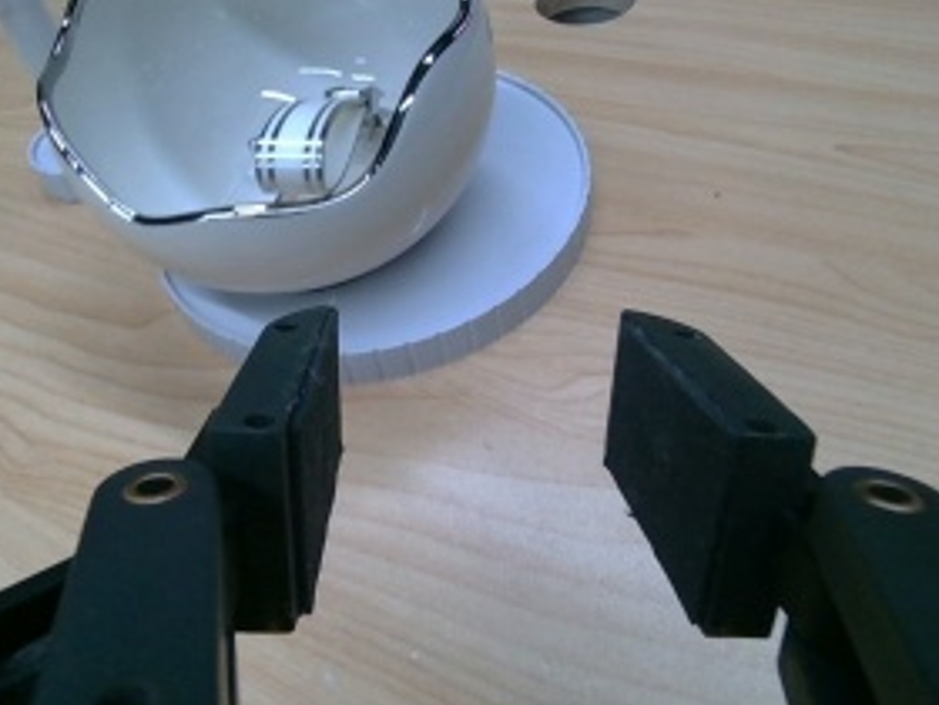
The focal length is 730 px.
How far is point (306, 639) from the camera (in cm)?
19.1
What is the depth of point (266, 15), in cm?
26.2
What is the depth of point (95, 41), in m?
0.235
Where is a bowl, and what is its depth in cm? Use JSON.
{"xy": [269, 78], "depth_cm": 27.3}
